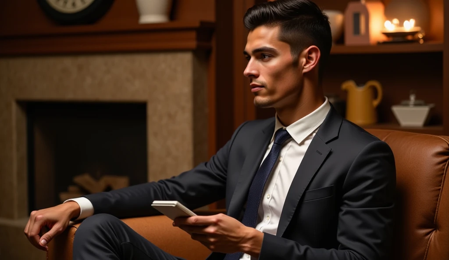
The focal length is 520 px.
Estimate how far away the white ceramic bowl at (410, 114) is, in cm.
229.5
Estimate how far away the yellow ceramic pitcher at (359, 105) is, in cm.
243.4
